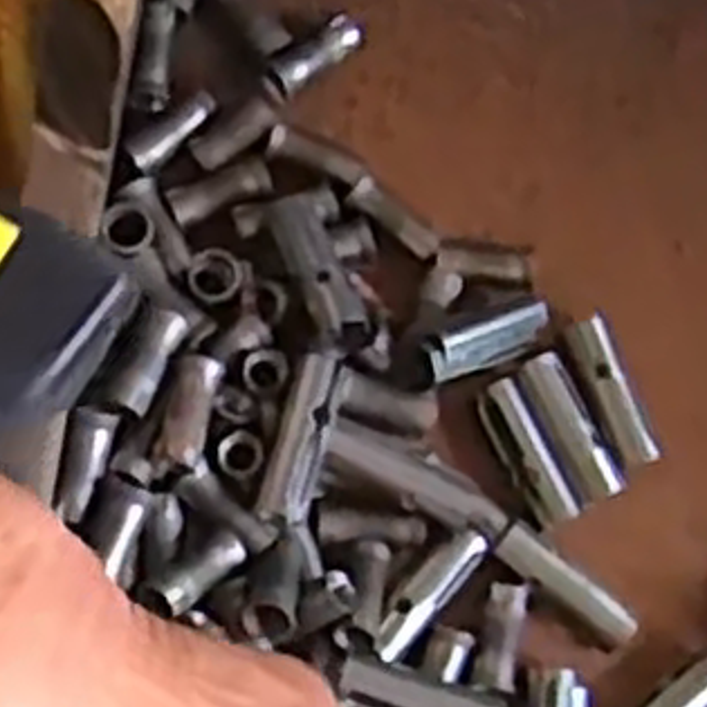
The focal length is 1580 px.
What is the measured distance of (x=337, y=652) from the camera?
13.57 inches

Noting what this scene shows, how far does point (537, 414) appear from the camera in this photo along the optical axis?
1.230 ft

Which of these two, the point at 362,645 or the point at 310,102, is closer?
the point at 362,645

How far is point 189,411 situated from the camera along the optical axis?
13.28 inches

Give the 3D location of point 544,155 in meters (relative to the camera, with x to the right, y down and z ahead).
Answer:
(0.047, -0.049, 0.404)

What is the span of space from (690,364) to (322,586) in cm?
11.5

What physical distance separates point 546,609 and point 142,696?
143 millimetres

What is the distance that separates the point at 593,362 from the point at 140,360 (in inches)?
4.32

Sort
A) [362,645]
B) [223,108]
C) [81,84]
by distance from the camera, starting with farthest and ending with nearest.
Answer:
[223,108]
[362,645]
[81,84]

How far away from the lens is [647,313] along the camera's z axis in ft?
1.309

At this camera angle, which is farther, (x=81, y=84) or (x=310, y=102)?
(x=310, y=102)

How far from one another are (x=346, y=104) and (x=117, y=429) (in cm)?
10.9

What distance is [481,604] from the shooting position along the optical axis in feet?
1.186

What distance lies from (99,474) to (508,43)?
0.518 ft

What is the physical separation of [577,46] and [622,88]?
0.016 metres

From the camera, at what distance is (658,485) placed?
385 millimetres

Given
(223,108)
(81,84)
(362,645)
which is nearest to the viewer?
(81,84)

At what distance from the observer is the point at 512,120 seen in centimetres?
40.3

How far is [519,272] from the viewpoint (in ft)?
1.266

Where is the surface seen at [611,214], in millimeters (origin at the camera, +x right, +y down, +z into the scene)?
(64, -34, 404)

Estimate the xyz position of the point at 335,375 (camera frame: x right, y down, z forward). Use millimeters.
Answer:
(-4, 5, 350)

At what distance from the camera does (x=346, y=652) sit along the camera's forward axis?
0.345 m

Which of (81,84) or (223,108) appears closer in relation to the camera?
(81,84)
